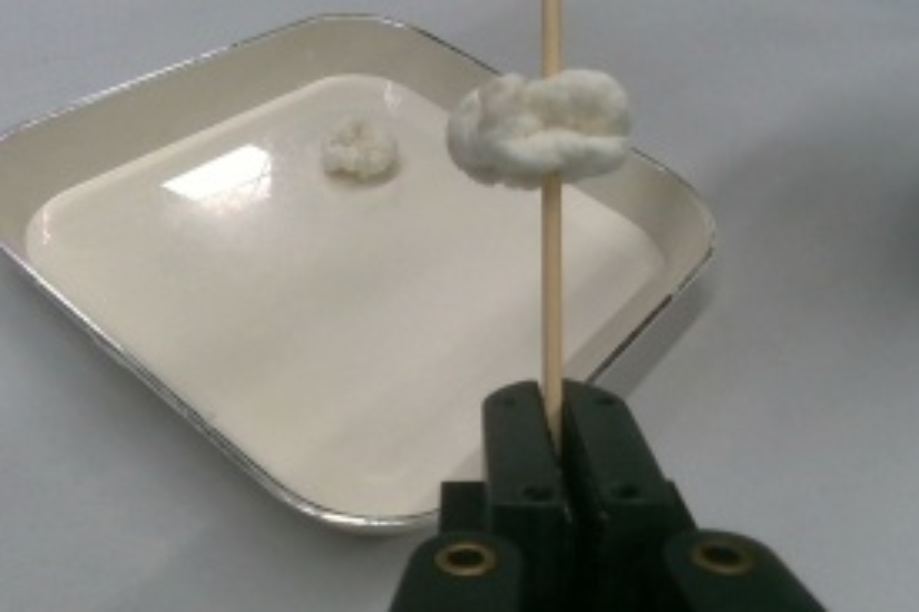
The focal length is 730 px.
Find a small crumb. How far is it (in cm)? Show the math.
Pixel: (359, 152)
Edges: (322, 152), (396, 152)
Apparent size = 396 − 322 = 74 px
Actual size ≈ 2.1 cm
Distance = focal length × actual size / apparent size = 730 × 2.1 / 74 = 20.7 cm
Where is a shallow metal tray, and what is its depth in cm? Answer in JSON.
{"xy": [205, 332], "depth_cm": 16.8}
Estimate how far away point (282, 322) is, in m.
0.174
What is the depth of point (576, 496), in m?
0.085
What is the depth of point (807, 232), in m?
0.236
